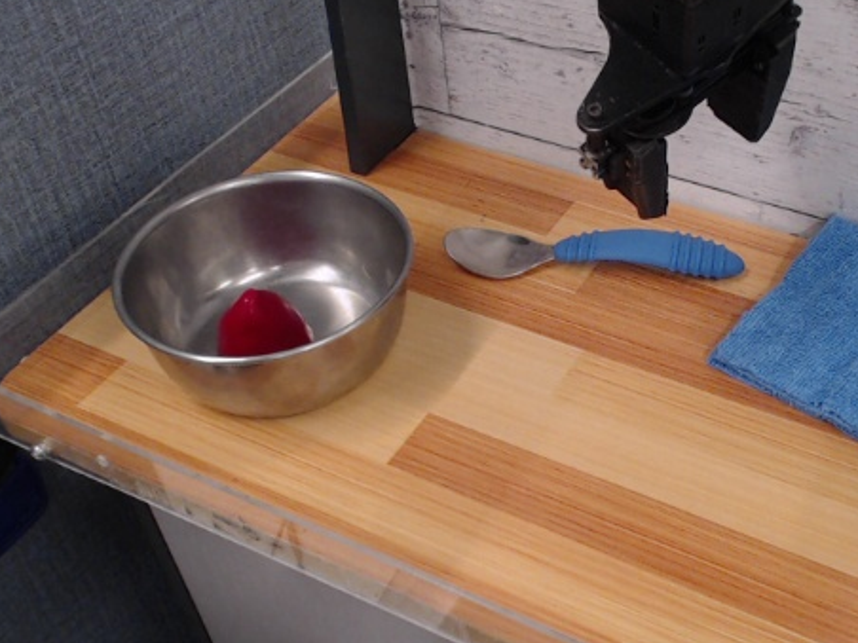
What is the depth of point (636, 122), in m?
0.398
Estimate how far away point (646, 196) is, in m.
0.420
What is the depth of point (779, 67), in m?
0.422
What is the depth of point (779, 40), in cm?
41.5
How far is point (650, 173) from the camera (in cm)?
40.9
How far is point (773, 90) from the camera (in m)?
0.432
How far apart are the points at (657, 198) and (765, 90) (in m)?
0.057
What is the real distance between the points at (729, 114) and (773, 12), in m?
0.063
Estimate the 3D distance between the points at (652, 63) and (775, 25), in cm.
5.5
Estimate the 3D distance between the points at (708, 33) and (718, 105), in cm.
8.8
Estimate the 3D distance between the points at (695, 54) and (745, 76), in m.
0.064
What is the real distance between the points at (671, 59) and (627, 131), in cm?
2.8
